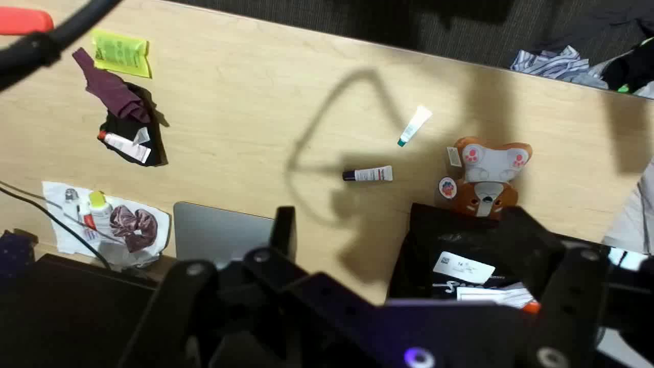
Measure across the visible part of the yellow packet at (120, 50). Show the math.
True size: about 5.9 cm
Endpoints: (117, 71), (124, 35)
Size in pixels = sqrt((124 - 117)^2 + (71 - 35)^2) = 37 px
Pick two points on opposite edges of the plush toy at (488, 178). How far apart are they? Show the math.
True size: about 11.2 cm
Endpoints: (484, 217), (493, 146)
Size in pixels = sqrt((493 - 484)^2 + (217 - 146)^2) = 72 px
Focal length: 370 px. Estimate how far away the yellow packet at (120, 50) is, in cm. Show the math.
Distance = focal length * true size / size in pixels = 370 * 5.9 / 37 = 59.0 cm
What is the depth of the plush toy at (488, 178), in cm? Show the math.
Distance = focal length * true size / size in pixels = 370 * 11.2 / 72 = 57.6 cm
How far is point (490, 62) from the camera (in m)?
1.260
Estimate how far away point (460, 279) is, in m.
0.656
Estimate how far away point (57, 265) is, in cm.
78.5
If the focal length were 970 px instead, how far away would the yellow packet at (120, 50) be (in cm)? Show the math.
Distance = focal length * true size / size in pixels = 970 * 5.9 / 37 = 154.7 cm
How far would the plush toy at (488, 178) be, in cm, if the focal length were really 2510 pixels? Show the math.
Distance = focal length * true size / size in pixels = 2510 * 11.2 / 72 = 390.4 cm
